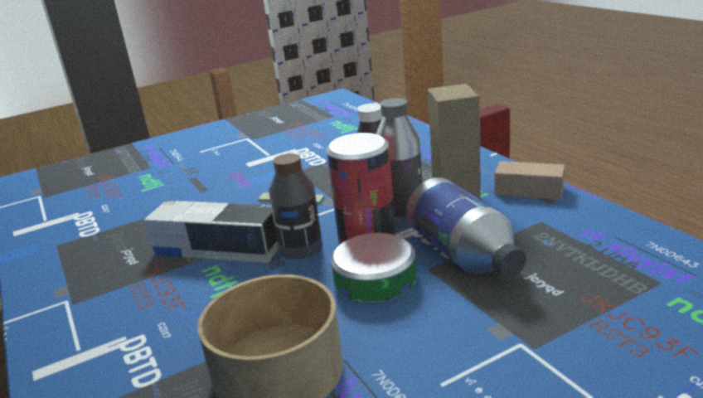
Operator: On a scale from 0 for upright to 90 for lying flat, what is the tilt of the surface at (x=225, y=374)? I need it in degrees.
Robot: 0
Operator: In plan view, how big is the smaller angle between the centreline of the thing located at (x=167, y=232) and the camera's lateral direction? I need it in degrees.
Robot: 16
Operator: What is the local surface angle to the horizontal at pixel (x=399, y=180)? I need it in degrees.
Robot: 90
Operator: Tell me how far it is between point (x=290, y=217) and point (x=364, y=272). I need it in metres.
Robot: 0.121
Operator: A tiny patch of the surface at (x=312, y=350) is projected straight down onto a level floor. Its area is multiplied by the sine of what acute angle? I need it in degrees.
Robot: 0
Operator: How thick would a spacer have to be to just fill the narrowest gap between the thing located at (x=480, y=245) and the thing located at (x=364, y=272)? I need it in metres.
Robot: 0.026
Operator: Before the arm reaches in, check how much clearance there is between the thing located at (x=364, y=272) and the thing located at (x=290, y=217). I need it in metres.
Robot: 0.049
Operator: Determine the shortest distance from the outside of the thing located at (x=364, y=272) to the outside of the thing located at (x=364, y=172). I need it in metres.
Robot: 0.004
